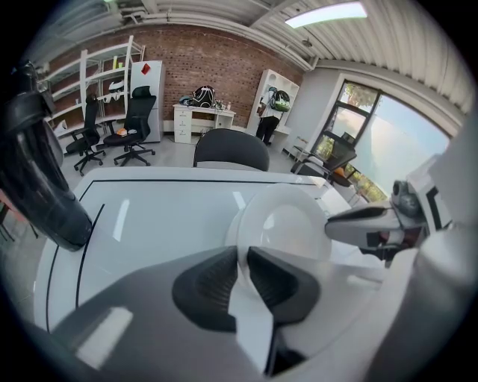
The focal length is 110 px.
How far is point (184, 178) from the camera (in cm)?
22.1
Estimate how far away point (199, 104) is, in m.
1.70
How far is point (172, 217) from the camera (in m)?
0.15
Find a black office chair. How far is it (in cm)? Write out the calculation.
Location: (232, 149)
Opposite edges: (195, 146), (268, 151)
Size in pixels = √((268 - 195)² + (151 - 146)²) = 73 px
True size ≈ 41.8 cm
Distance = focal length · true size / size in pixels = 110 · 41.8 / 73 = 63.0 cm
